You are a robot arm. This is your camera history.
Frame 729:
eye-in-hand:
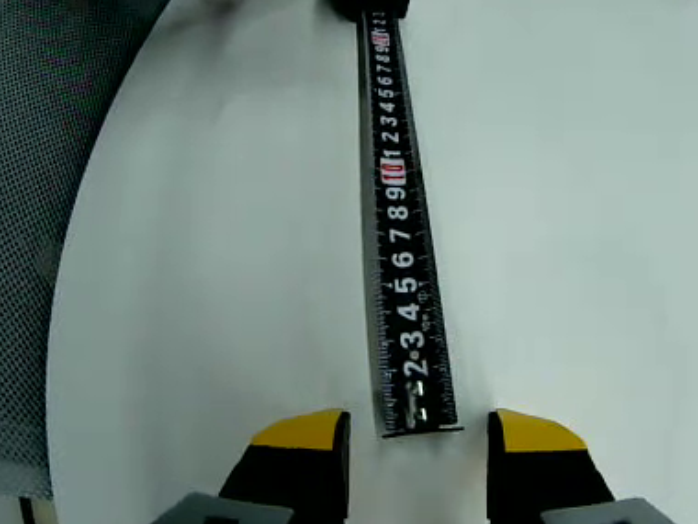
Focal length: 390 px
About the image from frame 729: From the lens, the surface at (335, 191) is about 17 cm away.
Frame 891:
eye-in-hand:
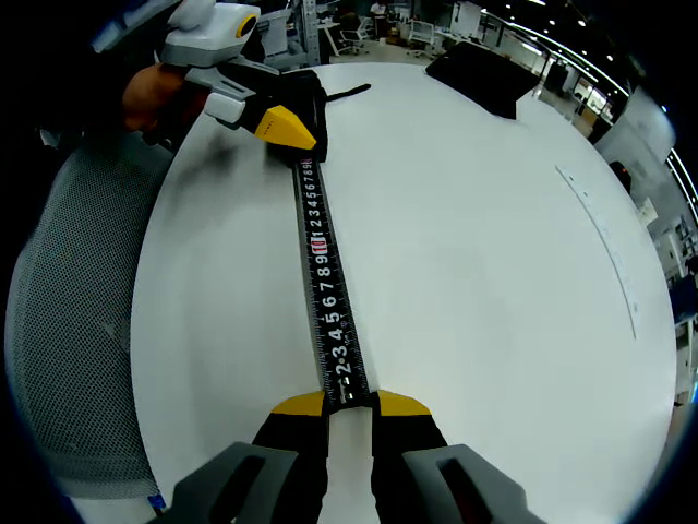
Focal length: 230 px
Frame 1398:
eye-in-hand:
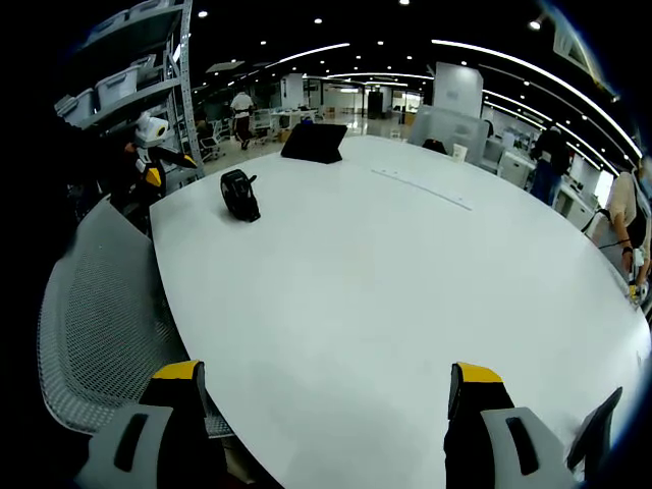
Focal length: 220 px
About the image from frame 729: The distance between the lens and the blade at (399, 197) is 15 cm.
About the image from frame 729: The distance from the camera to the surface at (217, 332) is 16 cm.
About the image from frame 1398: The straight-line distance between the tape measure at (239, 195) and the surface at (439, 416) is 43 cm.
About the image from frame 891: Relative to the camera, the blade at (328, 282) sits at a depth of 13 cm.
